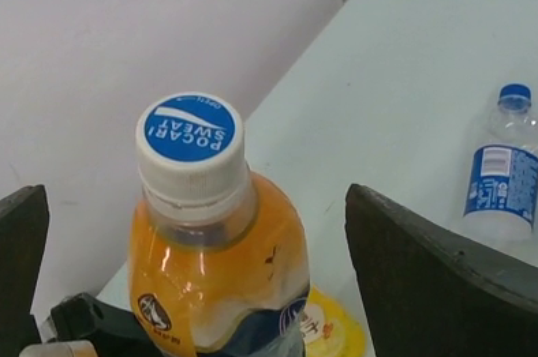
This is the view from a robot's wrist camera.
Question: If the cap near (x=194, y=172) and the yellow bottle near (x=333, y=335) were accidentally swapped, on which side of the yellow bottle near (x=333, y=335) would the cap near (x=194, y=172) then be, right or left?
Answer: right

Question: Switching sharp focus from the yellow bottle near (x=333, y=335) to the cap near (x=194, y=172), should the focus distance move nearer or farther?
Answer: nearer

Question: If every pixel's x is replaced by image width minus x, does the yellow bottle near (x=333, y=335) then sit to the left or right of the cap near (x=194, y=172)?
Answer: left

